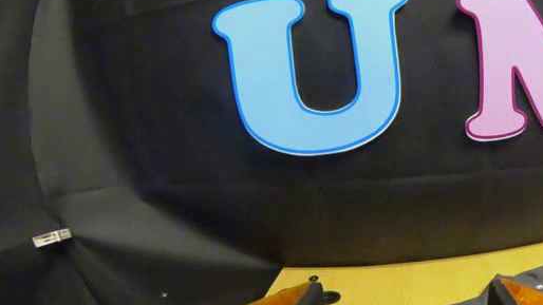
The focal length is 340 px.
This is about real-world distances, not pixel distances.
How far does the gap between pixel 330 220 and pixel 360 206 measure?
0.07 meters

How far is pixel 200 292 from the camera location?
2.562 feet

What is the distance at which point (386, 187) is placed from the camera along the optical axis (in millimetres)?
597

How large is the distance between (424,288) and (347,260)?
0.19 meters

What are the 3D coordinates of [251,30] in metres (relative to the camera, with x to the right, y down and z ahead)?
(-0.046, -0.230, 0.545)

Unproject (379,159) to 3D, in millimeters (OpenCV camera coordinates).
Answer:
(191, 16, 578)

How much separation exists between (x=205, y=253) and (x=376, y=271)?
0.40m

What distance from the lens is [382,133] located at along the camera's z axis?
55.8 centimetres

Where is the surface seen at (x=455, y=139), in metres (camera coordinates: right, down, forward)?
(0.318, -0.024, 0.524)

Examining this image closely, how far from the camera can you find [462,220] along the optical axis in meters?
0.59

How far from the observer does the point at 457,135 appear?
0.52m

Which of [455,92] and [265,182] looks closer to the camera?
[455,92]

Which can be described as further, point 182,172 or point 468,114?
point 182,172

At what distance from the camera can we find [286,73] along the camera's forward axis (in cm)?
55.6

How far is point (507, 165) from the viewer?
0.51m

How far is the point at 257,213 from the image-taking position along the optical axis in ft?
2.30

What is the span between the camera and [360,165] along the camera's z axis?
1.941 feet

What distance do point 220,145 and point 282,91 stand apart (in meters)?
0.17

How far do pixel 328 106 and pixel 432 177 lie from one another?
244 millimetres

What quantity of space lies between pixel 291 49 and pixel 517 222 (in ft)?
1.97

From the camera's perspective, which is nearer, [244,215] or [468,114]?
[468,114]
